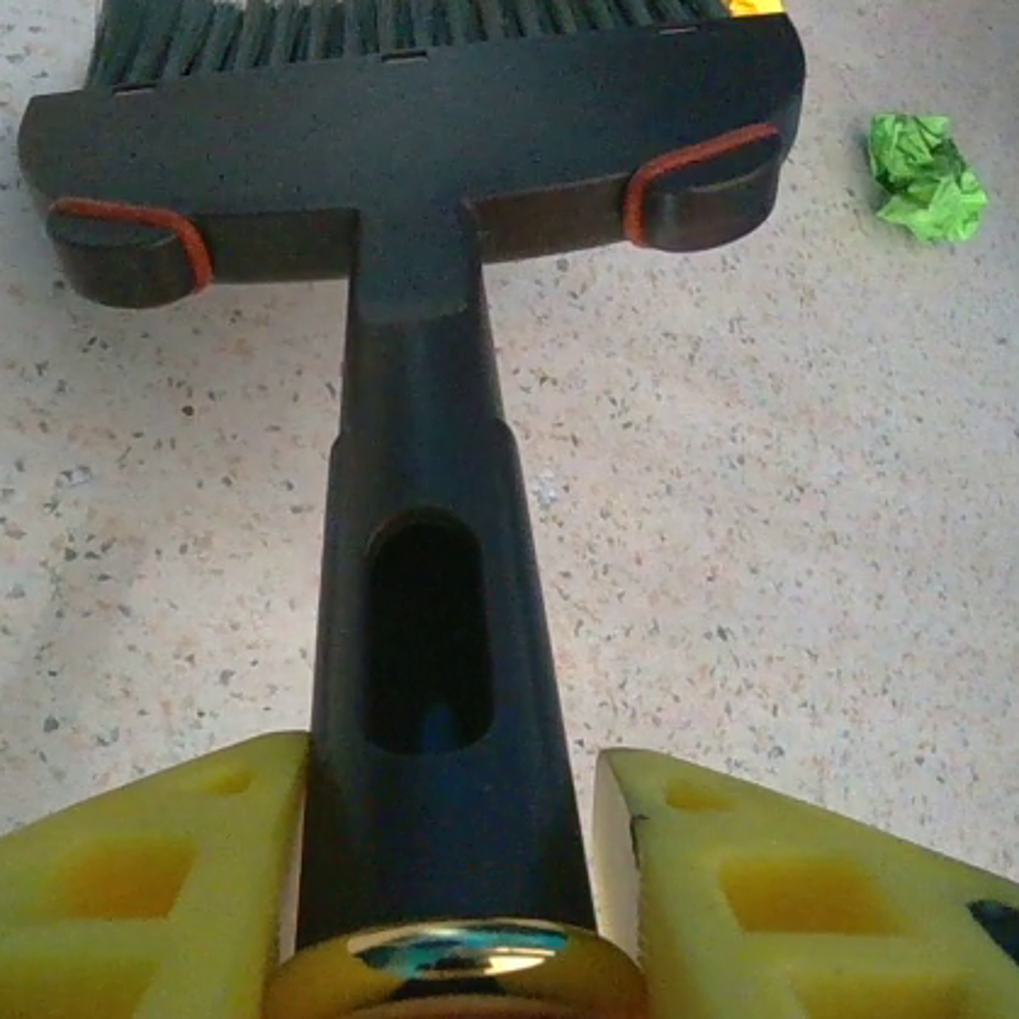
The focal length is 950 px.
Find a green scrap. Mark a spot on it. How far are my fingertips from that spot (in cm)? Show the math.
Where the fingertips would meet: at (460, 801), depth ≈ 9.3 cm
Green scrap: at (937, 200), depth ≈ 36.1 cm
Ahead = object depth - fingertip depth = 36.1 - 9.3 = 26.8 cm
Right of the fingertips ≈ 18.7 cm
Down from the fingertips ≈ -13.1 cm
Straight-line distance = √(ahead² + right² + down²) = √(26.8² + 18.7² + (-13.1)²) = 35.2 cm
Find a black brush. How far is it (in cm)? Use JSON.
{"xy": [407, 132], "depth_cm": 15.2}
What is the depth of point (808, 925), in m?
0.07
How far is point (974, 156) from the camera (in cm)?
45.5
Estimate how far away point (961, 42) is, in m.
0.48
